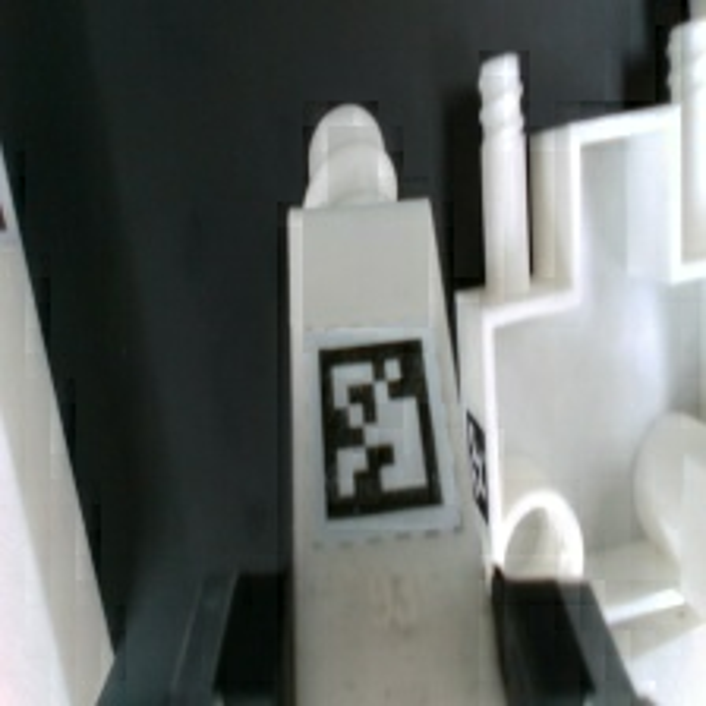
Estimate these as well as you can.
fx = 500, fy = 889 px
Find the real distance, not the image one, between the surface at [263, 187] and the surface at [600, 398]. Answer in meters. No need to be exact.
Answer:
0.14m
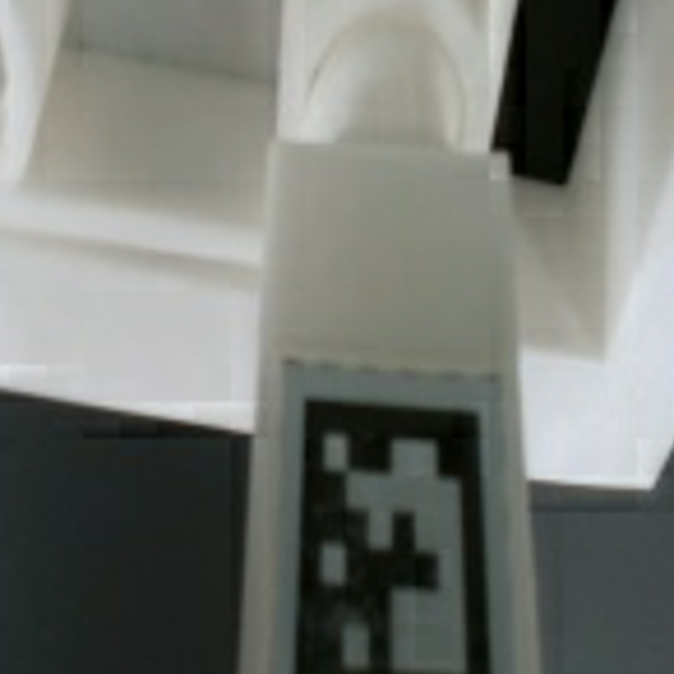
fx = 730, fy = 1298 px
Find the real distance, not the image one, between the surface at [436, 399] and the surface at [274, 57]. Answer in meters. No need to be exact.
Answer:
0.07m
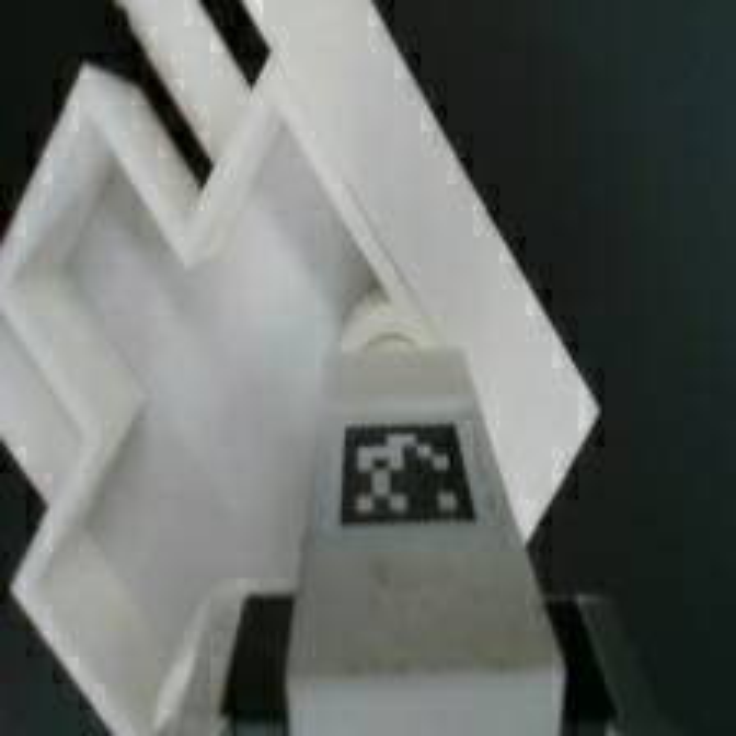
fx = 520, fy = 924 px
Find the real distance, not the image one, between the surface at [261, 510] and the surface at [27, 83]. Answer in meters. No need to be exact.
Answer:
0.10m
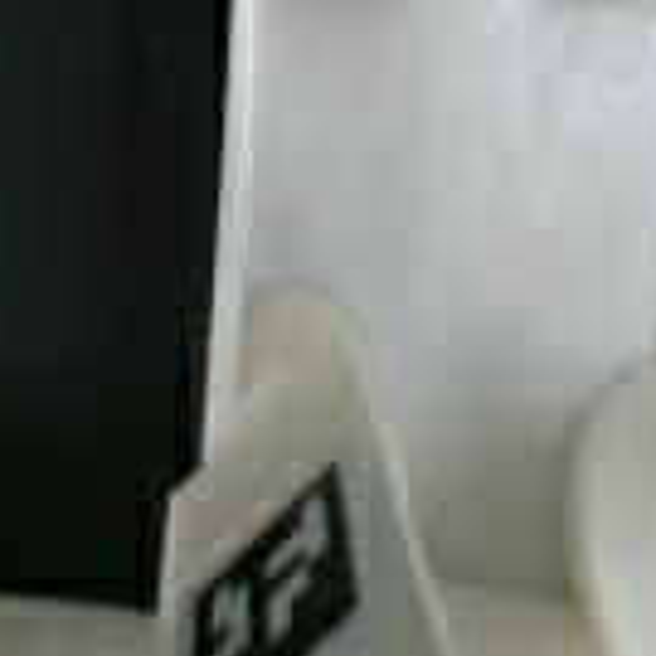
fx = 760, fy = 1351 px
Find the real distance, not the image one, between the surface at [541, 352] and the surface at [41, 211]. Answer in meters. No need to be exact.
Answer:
0.09m
